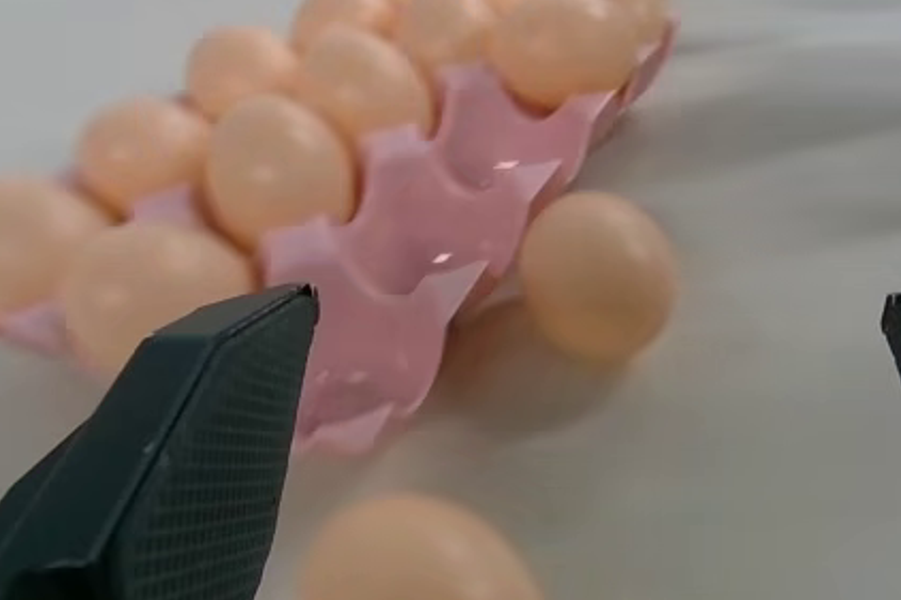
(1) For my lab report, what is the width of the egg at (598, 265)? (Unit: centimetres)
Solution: 4.6 cm or so.
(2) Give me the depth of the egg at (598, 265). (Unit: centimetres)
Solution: Roughly 22.0 cm from the viewpoint.
